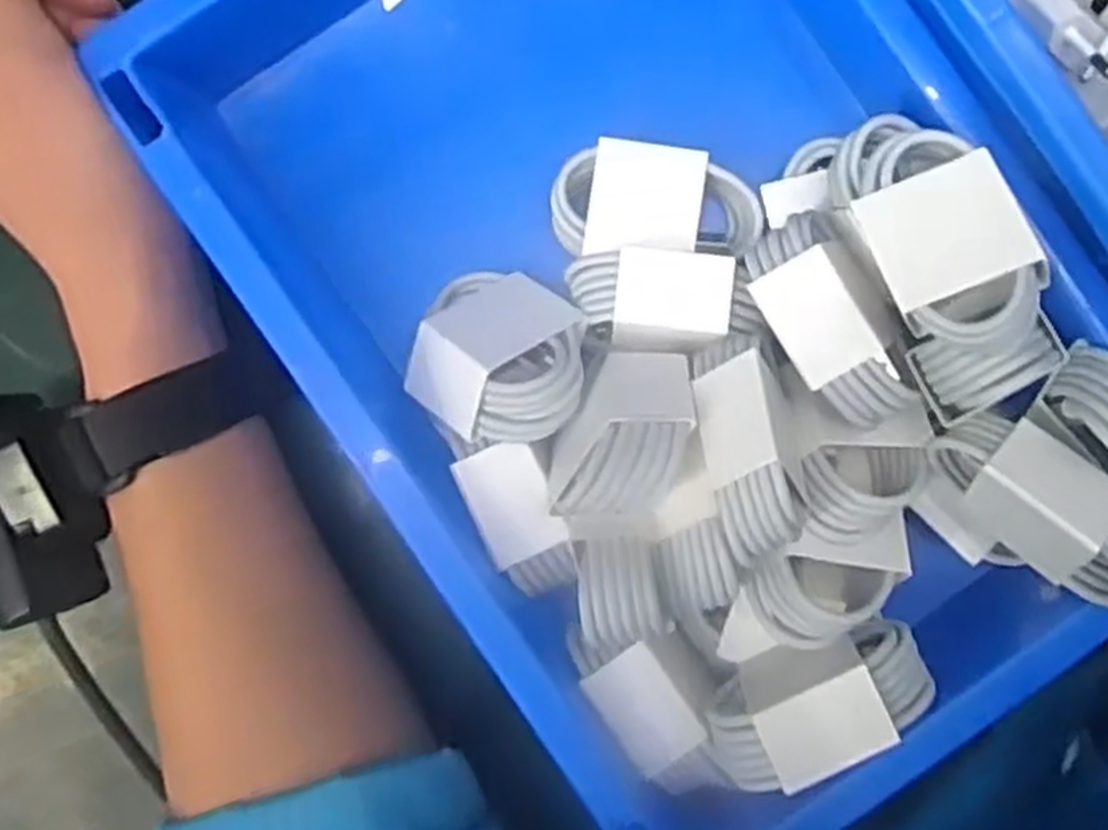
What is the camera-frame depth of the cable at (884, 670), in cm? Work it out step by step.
Edge pixels: (709, 755), (924, 659)
True size parallel to the image plane ≈ 6.9 cm
Size in the image = √((924 − 709)² + (755 − 659)²) = 235 px
Focal length ≈ 1000 px
Distance from the camera = focal length × true size / size in the image = 1000 × 6.9 / 235 = 29.4 cm
